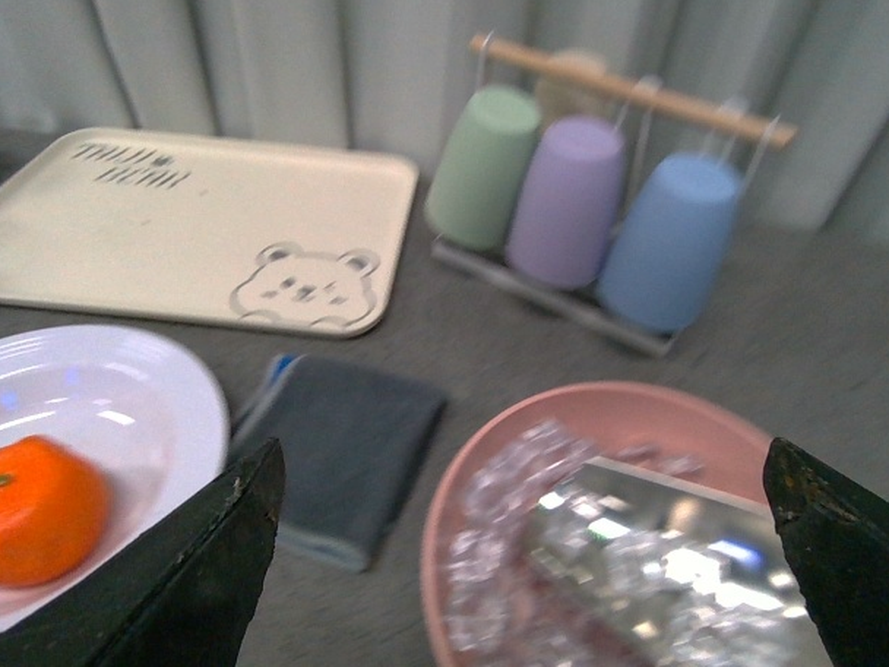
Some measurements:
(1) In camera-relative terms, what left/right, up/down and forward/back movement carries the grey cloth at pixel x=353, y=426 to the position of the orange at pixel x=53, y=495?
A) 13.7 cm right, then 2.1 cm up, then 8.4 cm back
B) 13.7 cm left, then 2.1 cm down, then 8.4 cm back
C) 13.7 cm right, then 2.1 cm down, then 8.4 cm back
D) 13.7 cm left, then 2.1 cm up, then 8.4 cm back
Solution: B) 13.7 cm left, then 2.1 cm down, then 8.4 cm back
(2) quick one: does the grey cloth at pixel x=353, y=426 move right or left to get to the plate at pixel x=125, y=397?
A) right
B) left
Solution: B) left
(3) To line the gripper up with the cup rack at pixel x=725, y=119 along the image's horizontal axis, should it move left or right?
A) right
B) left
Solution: A) right
